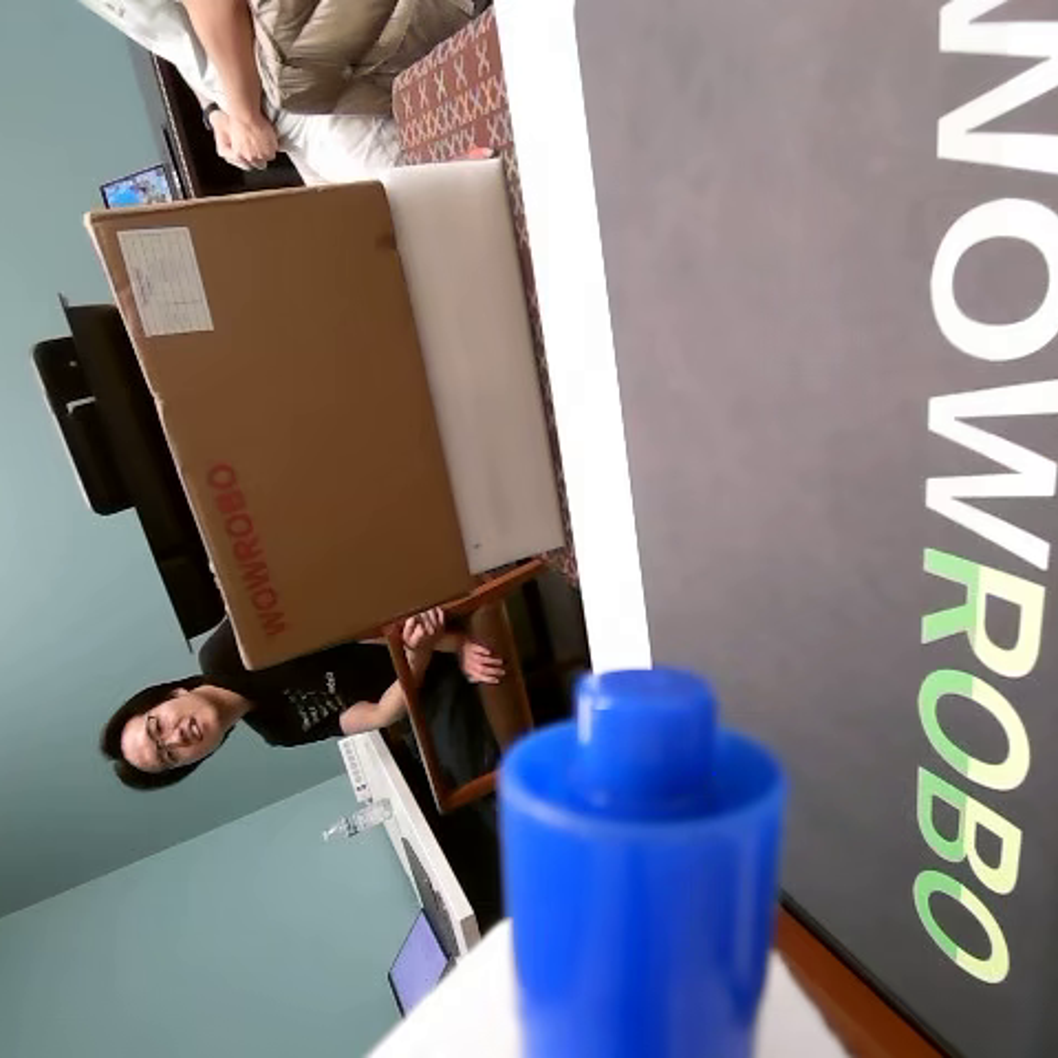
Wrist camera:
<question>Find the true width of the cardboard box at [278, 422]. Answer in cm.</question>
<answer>Just about 22.0 cm.</answer>
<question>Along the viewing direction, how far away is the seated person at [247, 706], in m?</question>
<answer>I'd say 1.922 m.</answer>
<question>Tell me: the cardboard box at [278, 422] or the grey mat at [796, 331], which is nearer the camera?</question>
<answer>Closer: the grey mat</answer>
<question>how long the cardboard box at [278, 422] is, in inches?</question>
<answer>around 15.4 in</answer>
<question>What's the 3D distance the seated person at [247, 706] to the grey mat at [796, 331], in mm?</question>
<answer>~1995 mm</answer>
